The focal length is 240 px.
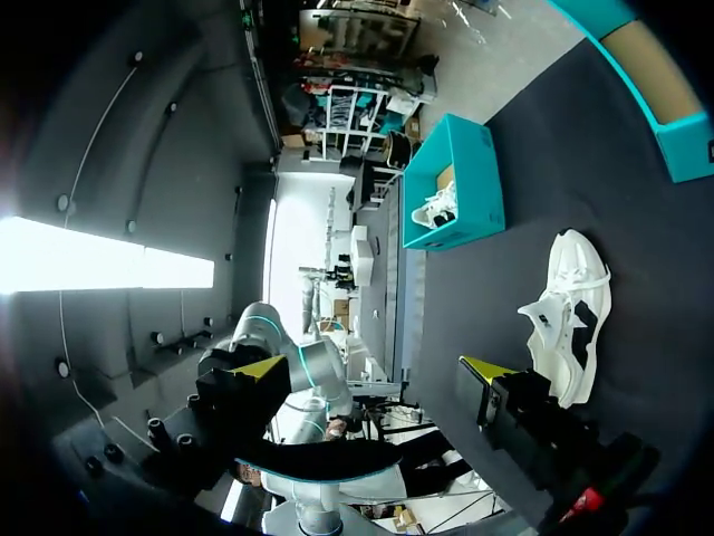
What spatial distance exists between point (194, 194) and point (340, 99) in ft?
8.63

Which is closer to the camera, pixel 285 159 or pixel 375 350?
pixel 375 350

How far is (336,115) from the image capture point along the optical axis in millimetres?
3069

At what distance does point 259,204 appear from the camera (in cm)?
460.6

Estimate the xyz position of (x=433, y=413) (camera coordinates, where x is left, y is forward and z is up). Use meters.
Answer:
(-0.224, 0.762, -0.529)

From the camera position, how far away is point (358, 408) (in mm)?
2343

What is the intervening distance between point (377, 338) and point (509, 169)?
1.56 meters

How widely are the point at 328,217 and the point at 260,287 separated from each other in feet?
7.08

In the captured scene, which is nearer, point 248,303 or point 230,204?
point 230,204

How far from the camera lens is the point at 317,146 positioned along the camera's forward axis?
15.154 feet

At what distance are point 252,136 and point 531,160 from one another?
4795mm

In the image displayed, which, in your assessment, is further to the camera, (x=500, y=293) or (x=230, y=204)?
(x=230, y=204)

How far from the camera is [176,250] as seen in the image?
2.41 metres

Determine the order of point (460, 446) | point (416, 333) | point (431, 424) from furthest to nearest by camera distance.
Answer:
point (431, 424) > point (416, 333) > point (460, 446)

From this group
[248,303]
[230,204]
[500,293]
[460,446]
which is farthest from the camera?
[248,303]

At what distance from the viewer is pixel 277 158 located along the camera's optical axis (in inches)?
182.75

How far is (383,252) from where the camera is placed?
1.75 meters

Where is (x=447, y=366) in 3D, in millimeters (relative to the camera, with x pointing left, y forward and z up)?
(-244, 712, -306)

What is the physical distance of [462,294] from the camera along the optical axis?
0.67m

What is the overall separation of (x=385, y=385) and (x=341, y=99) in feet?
12.39

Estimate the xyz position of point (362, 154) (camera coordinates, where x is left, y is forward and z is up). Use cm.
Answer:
(26.5, 447.3, 252.1)

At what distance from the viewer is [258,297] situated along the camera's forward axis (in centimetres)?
462.0

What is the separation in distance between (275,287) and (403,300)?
13.651 feet
